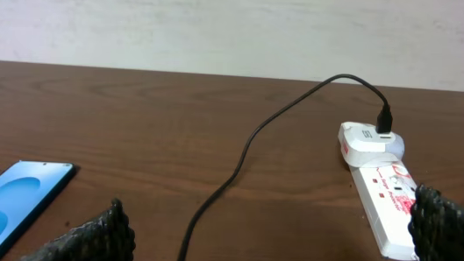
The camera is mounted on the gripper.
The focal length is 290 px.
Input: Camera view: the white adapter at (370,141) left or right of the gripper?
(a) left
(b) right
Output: b
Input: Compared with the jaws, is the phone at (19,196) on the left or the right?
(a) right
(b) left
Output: b
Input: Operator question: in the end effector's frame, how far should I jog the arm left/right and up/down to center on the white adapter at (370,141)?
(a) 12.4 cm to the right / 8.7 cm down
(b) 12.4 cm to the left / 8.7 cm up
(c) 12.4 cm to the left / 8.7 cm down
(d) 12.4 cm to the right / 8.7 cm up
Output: a
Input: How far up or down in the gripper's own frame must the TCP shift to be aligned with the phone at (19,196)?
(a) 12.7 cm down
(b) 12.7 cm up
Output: a
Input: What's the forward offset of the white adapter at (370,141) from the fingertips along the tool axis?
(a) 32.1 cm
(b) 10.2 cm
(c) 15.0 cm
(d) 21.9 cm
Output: d
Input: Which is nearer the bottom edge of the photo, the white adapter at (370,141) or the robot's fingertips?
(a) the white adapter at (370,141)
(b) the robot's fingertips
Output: b
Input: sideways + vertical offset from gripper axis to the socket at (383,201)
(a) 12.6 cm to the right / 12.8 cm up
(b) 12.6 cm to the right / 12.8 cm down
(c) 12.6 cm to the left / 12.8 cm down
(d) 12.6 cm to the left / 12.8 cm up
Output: b
